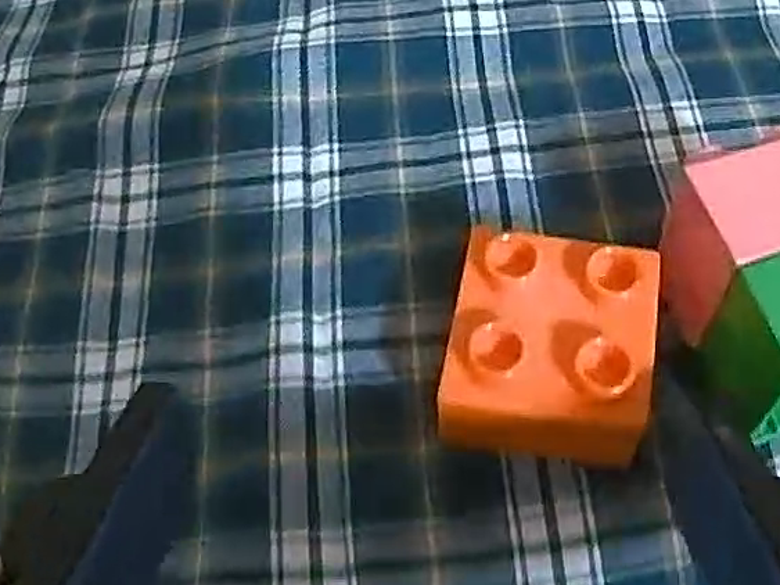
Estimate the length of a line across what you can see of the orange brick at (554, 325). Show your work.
True size ≈ 3.6 cm
Edges: (536, 458), (567, 239)
Apparent size = √((567 − 536)² + (458 − 239)²) = 221 px
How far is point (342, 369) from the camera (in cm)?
14.4
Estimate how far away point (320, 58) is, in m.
0.189
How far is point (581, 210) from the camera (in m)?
0.163
